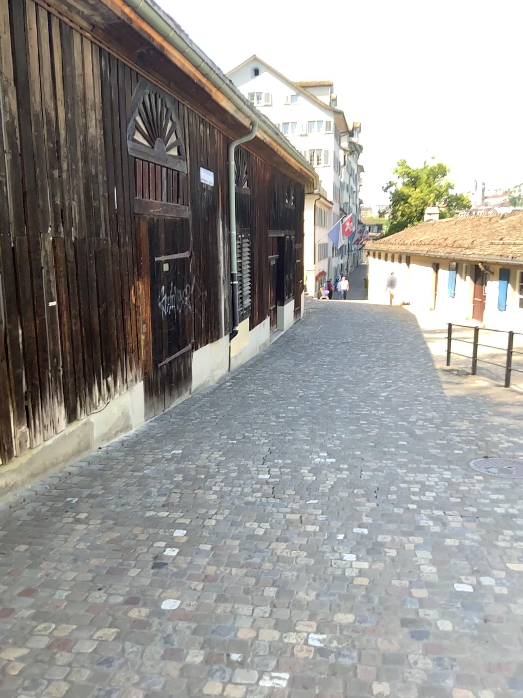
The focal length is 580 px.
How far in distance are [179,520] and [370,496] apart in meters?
1.52

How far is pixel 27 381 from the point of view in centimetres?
470

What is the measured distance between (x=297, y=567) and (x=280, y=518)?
77 cm

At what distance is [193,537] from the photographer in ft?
12.5

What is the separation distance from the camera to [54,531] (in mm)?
3859

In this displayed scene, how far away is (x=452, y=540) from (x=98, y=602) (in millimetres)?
2209

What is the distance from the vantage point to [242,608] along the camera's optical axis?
9.53 ft

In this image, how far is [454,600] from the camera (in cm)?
298

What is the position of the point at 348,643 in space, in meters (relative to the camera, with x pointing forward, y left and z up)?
(2.59, -0.38, -1.32)

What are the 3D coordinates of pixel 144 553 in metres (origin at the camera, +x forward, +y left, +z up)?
(3.53, 0.72, -1.26)

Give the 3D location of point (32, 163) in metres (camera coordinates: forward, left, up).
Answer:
(4.71, 1.87, 1.49)

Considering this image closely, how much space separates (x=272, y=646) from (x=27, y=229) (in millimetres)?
3624

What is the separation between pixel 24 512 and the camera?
419 centimetres

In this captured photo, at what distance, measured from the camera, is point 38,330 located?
482 centimetres

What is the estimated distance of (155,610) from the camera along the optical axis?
2.87m

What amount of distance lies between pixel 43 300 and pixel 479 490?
393cm

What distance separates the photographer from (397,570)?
331cm
